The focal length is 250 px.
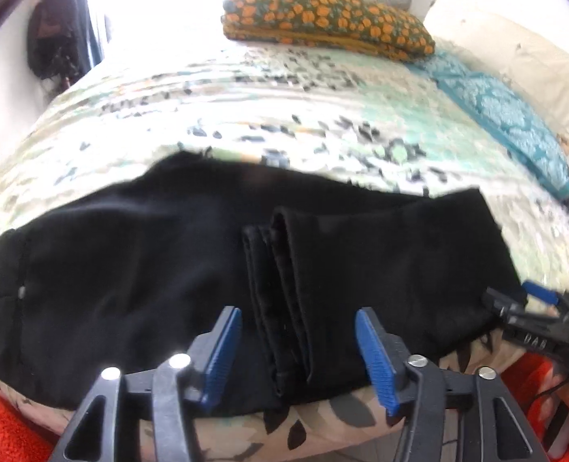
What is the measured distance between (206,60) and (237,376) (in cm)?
79.1

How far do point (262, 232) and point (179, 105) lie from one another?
0.351 m

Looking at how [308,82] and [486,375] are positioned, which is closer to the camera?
[486,375]

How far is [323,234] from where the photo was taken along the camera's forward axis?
0.646 feet

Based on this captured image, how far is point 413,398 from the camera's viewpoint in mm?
53

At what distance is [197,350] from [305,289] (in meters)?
0.097

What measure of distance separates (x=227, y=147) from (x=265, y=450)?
12.92 inches

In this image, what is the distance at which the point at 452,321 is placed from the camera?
174 mm

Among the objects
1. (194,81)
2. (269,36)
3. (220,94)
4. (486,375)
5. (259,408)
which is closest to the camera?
(486,375)

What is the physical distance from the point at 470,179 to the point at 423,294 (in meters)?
0.302

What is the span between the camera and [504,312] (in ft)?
0.486

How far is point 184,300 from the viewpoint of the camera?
167 mm

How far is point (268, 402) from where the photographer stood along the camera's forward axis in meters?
0.134

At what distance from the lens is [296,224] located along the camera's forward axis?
0.182m

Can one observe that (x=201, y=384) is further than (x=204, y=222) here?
No

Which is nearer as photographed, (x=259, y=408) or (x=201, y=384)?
(x=201, y=384)

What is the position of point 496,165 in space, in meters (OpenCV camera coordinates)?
(0.487, -0.164, 0.412)

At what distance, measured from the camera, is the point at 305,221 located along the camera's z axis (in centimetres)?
18.9

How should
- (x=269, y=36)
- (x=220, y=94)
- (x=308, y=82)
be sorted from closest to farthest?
1. (x=220, y=94)
2. (x=308, y=82)
3. (x=269, y=36)

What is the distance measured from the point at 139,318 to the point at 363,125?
1.427ft

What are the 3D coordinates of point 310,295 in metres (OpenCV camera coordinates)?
(0.017, 0.042, 0.161)

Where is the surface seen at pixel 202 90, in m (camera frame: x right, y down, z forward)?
(-0.170, -0.288, 0.435)

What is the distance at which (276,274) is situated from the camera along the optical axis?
184 mm
